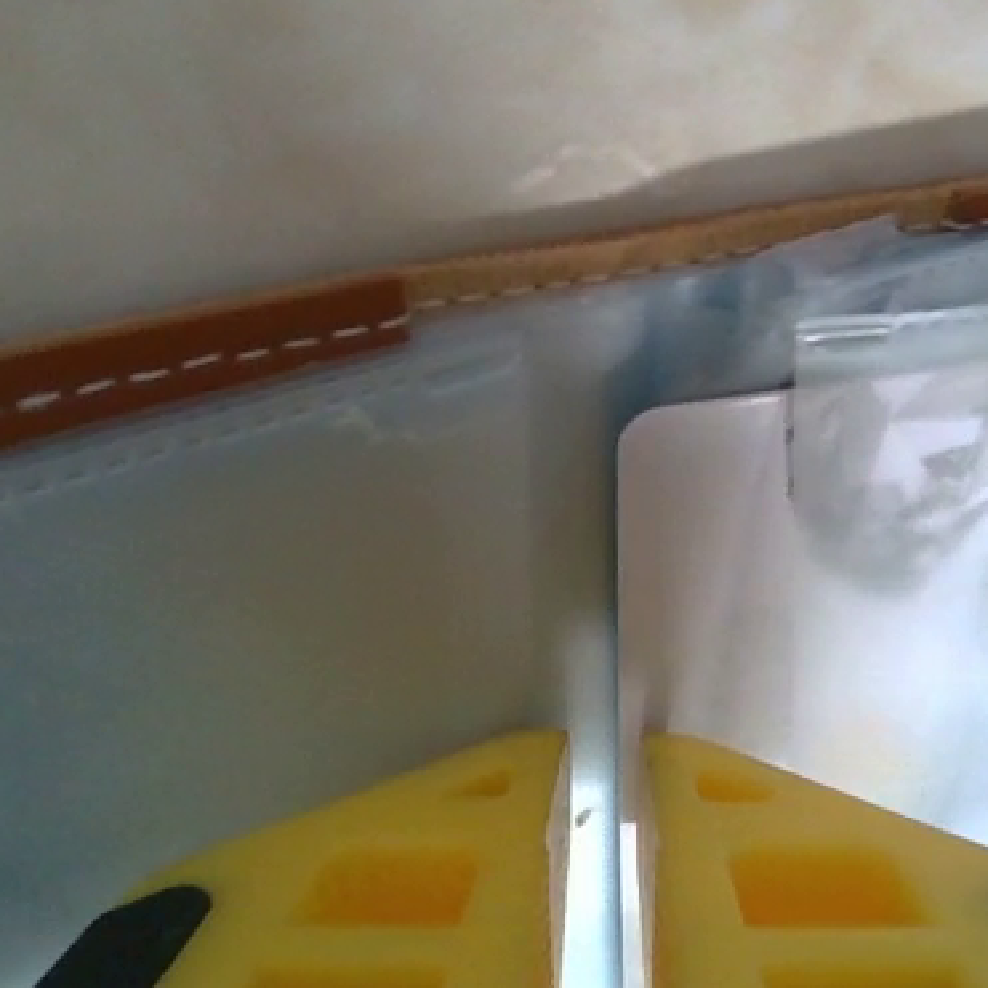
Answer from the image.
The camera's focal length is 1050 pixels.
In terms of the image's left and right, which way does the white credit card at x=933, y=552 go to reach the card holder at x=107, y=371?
Left.
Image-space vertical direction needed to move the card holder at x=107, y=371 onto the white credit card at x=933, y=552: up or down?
Down.
